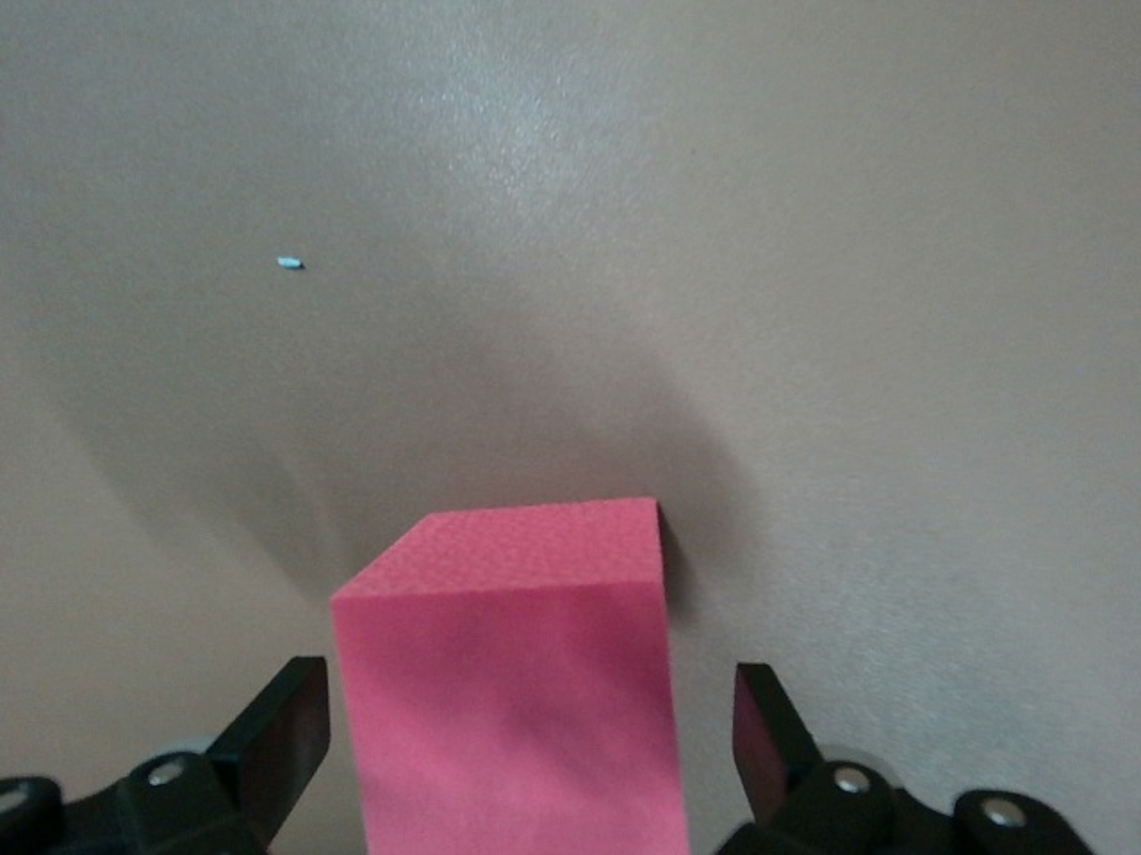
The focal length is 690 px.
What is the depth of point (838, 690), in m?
0.178
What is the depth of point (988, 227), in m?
0.161
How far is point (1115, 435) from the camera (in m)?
0.165
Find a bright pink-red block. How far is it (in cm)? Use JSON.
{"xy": [505, 642], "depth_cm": 11.7}
